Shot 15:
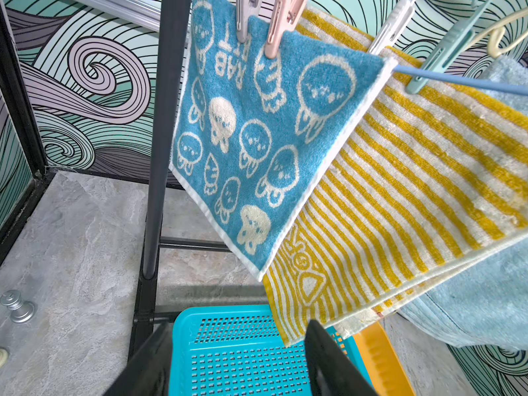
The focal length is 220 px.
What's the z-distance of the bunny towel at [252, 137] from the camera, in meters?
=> 0.257 meters.
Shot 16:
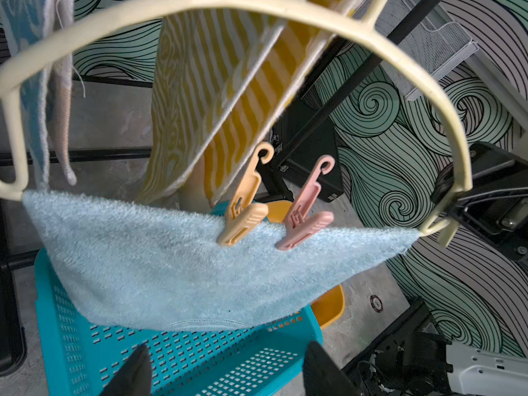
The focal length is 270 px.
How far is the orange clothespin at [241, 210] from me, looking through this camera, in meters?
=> 0.173 meters.
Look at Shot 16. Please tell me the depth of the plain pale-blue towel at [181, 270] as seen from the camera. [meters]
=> 0.211 meters.
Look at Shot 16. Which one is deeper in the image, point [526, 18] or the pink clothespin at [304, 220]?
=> Point [526, 18].
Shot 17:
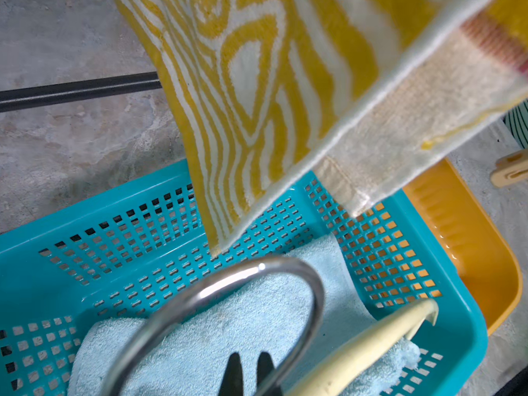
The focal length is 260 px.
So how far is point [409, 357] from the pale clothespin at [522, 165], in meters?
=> 0.170 meters.
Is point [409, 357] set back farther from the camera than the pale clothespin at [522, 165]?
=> Yes.
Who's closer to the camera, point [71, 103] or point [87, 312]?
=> Point [87, 312].
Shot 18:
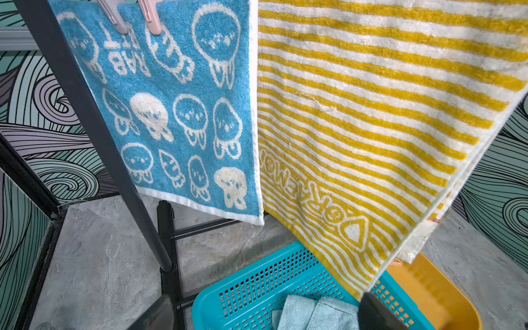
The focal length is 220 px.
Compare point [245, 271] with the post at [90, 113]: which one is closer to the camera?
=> The post at [90, 113].
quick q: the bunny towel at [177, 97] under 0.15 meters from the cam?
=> No.
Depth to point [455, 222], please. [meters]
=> 0.637 meters.
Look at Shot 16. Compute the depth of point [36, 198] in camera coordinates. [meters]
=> 0.128 meters.
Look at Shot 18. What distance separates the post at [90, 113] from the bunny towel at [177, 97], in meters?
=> 0.092 meters.
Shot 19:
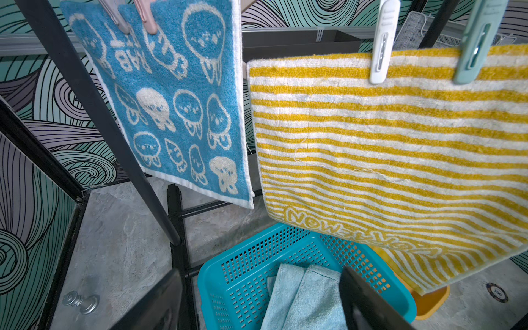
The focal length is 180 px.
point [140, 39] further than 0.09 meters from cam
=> Yes.
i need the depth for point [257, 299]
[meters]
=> 0.429 meters.
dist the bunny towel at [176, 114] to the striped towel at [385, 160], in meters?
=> 0.269 meters.
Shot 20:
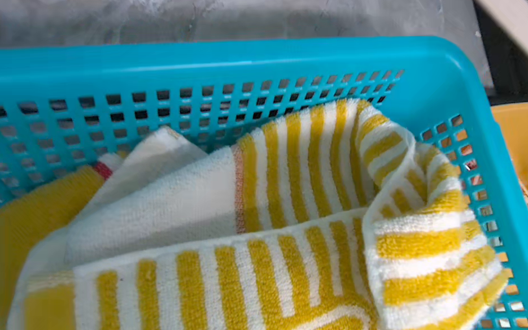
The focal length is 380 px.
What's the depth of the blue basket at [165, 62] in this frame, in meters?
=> 0.187 meters.
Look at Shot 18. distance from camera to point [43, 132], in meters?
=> 0.514 meters.
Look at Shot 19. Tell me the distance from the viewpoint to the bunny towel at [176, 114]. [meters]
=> 0.261 meters.
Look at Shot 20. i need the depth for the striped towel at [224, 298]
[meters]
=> 0.169 meters.
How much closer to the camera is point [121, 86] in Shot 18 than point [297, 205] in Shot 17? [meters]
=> 0.101 meters.
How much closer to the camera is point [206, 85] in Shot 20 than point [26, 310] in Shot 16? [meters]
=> 0.108 meters.
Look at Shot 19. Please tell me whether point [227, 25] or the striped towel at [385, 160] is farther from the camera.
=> The striped towel at [385, 160].
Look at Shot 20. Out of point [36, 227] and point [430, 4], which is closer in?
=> Point [36, 227].
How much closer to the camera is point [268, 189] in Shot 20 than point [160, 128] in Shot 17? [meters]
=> 0.111 meters.
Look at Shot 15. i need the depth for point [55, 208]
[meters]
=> 0.455 meters.
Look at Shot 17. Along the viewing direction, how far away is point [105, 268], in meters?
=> 0.240 meters.
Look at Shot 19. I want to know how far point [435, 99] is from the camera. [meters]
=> 0.160 meters.
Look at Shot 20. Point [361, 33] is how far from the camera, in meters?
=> 0.356 meters.
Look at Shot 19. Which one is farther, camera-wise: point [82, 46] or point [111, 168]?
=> Point [111, 168].
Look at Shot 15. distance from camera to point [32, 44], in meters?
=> 0.374 meters.
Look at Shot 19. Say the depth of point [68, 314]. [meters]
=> 0.389 meters.
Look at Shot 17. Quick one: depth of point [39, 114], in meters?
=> 0.298 meters.
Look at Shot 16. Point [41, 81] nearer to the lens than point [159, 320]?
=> Yes.
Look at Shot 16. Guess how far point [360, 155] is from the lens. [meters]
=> 0.899 meters.
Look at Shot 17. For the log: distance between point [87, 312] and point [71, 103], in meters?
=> 0.234 meters.
